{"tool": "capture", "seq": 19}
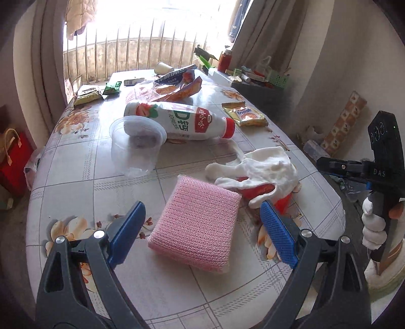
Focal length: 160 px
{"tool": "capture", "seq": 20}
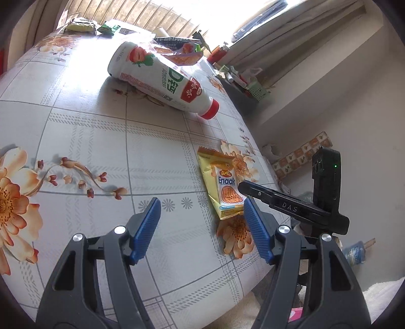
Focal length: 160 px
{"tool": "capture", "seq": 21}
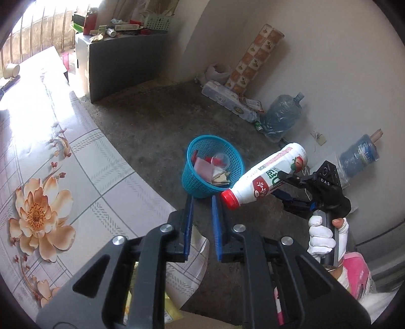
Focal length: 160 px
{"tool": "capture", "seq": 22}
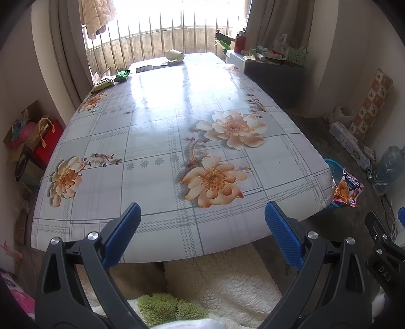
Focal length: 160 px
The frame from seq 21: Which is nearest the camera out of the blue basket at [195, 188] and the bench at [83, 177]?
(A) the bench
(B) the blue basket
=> (A)
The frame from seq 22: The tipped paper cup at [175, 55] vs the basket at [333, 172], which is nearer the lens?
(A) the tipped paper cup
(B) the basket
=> (B)
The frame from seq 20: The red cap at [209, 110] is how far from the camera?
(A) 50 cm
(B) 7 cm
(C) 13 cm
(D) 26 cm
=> (D)
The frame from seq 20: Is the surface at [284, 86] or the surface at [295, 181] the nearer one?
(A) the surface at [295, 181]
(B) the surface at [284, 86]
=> (B)
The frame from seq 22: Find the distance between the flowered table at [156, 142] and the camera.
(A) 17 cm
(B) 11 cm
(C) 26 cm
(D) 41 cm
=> (C)
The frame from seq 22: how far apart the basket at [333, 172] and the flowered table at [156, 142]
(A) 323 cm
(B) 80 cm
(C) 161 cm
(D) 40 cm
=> (B)
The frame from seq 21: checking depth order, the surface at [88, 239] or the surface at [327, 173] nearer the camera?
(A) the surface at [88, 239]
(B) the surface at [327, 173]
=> (A)
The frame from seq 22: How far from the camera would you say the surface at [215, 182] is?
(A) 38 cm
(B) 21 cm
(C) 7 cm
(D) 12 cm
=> (B)
